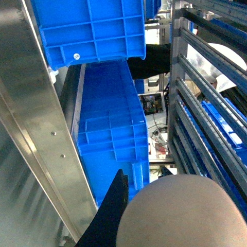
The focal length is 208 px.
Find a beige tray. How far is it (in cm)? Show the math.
Position in the image: (184, 215)
Edge pixels: (125, 210), (239, 210)
Apparent span = 239 - 125 = 114 px
Actual span: about 4.0 cm
Distance from the camera = focal length * actual span / apparent span = 208 * 4.0 / 114 = 7.3 cm
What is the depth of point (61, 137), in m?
0.350
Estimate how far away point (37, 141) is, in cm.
35.1
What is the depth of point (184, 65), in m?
1.160
